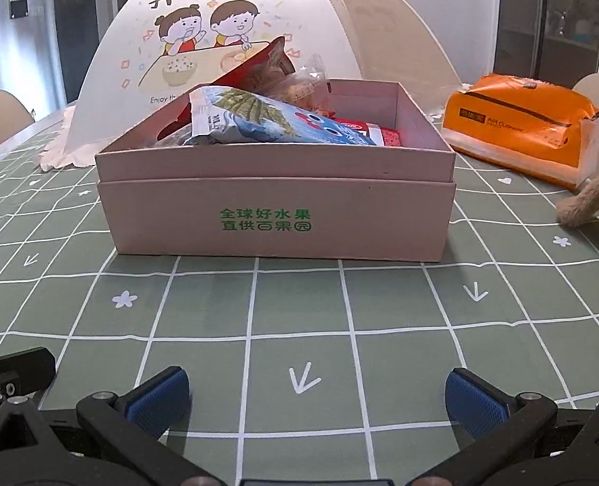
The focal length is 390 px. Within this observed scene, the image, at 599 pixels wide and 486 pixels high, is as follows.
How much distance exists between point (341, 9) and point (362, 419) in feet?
1.38

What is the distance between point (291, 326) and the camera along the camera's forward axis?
0.18 metres

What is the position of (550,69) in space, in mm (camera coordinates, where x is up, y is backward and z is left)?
(766, -1292, -1033)

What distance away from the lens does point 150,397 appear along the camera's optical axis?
10.0 centimetres

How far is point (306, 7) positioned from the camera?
391 mm

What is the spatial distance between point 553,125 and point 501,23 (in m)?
1.83

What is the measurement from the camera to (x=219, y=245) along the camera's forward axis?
0.730ft

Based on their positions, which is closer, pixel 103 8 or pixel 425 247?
pixel 425 247

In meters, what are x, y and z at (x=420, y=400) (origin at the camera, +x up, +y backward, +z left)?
(-0.062, -0.141, -0.048)

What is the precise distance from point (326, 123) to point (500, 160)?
0.20 m

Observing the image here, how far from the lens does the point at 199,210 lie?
8.28 inches

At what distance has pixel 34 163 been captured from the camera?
418 mm

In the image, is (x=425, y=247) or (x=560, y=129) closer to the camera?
(x=425, y=247)

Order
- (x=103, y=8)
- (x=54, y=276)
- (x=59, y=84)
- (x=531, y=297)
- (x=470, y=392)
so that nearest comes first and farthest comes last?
(x=470, y=392) → (x=531, y=297) → (x=54, y=276) → (x=59, y=84) → (x=103, y=8)

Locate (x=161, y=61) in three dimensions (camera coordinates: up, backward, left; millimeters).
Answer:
(211, -399, 159)

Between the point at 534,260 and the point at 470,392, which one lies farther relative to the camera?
the point at 534,260

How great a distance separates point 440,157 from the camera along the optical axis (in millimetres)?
184

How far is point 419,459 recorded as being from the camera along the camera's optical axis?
4.70 inches

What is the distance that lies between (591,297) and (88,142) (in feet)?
1.65

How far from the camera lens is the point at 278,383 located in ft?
0.50

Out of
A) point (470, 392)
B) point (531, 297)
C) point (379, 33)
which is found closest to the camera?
point (470, 392)

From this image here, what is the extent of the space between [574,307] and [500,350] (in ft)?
0.22

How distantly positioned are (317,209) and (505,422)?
5.92 inches
